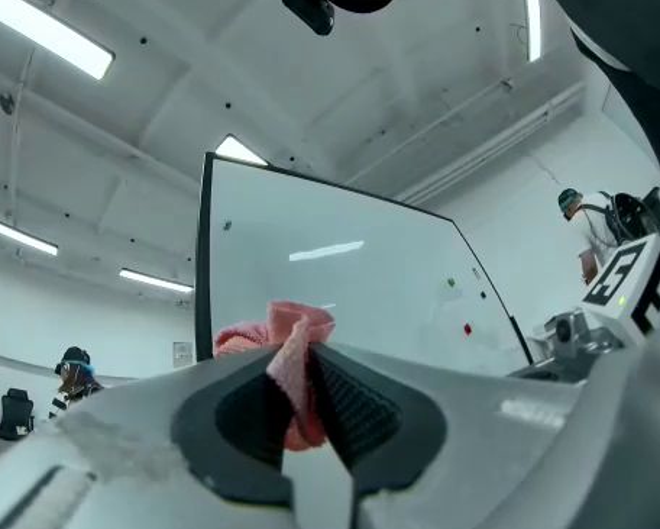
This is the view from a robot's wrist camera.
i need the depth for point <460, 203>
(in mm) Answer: 2631
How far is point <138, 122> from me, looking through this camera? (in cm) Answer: 140.2
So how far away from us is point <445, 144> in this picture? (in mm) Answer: 2536
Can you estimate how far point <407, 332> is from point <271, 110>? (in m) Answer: 2.385
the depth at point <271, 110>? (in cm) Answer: 189.5
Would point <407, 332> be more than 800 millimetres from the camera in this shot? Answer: No
